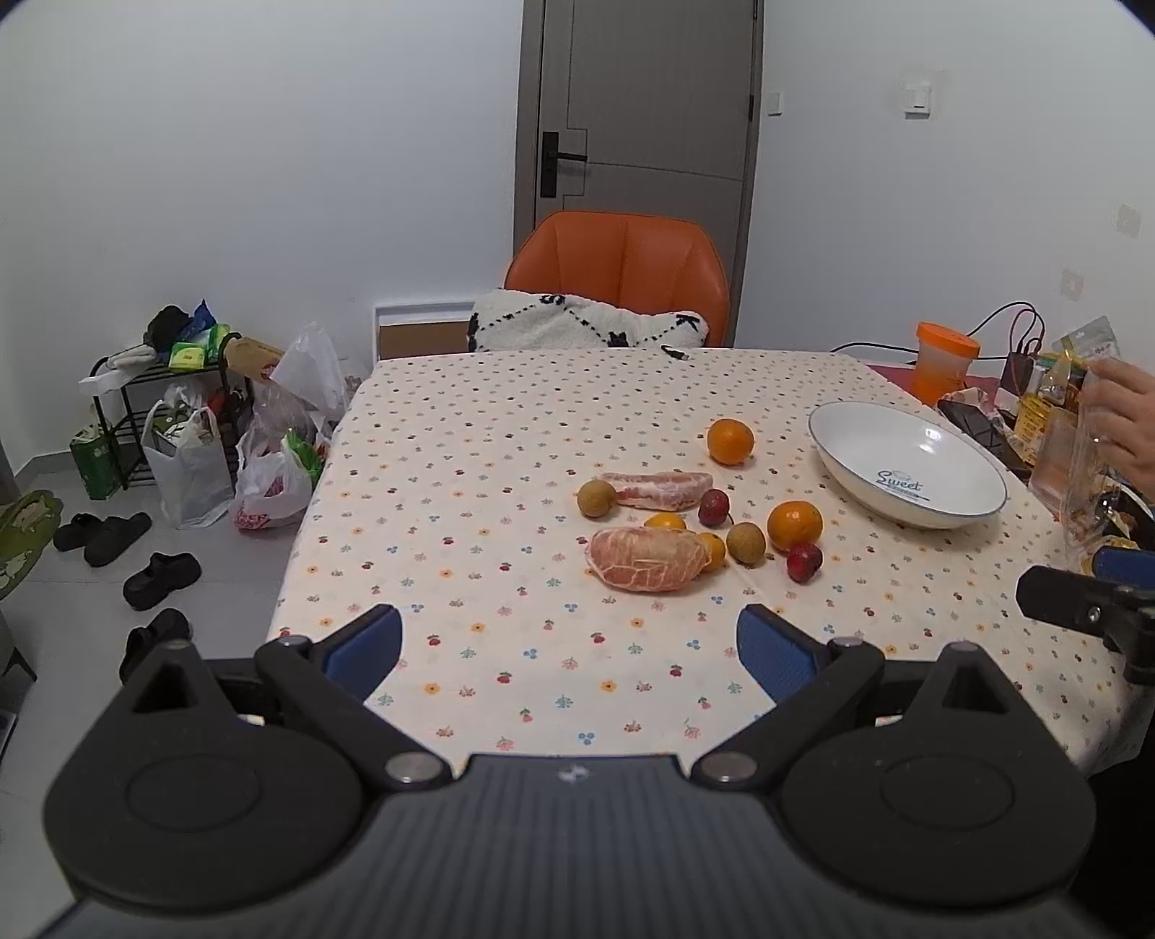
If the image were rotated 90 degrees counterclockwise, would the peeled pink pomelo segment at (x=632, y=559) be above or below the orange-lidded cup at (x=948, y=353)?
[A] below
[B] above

[A]

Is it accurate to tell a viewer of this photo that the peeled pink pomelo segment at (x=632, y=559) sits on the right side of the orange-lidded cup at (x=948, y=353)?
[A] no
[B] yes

[A]

